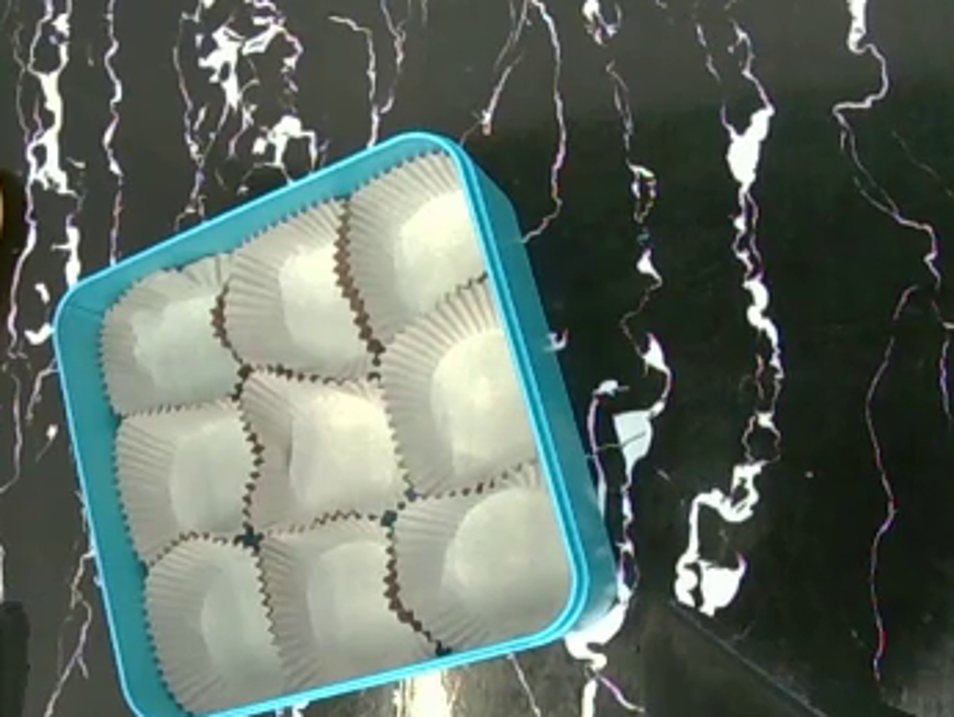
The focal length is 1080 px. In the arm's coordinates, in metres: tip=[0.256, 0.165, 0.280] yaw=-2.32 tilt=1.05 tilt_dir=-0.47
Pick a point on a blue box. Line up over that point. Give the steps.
Blue box: at (230, 230)
Where the gripper would land: (668, 617)
Gap right in the image ≈ -0.149 m
Gap up in the image ≈ 0.152 m
Image right, in the arm's axes = (cos(yaw), sin(yaw)) = (cos(-2.32), sin(-2.32)) = (-0.681, -0.732)
Image up, in the arm's axes = (-sin(yaw), cos(yaw)) = (0.732, -0.681)
Move = gap right × image right + gap up × image up = -0.149 × (-0.681, -0.732) + 0.152 × (0.732, -0.681) = (0.213, 0.006) m
Goal = tip + move = (0.256, 0.165) + (0.213, 0.006) = (0.469, 0.171) m
Length of the move = √(0.213² + 0.006²) = 0.213 m
Lined up before the move (within 0.02 m)? 0.213 ≥ 0.02, so no
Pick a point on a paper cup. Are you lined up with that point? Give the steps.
Paper cup: at (205, 586)
Where the gripper would land: (668, 617)
Gap right in the image ≈ -0.181 m
Gap up in the image ≈ 0.015 m
Image right, in the arm's axes = (cos(yaw), sin(yaw)) = (cos(-2.32), sin(-2.32)) = (-0.681, -0.732)
Image up, in the arm's axes = (-sin(yaw), cos(yaw)) = (0.732, -0.681)
Move = gap right × image right + gap up × image up = -0.181 × (-0.681, -0.732) + 0.015 × (0.732, -0.681) = (0.134, 0.122) m
Goal = tip + move = (0.256, 0.165) + (0.134, 0.122) = (0.390, 0.287) m
Length of the move = √(0.134² + 0.122²) = 0.181 m
Lined up (within 0.02 m)? 0.181 ≥ 0.02, so no
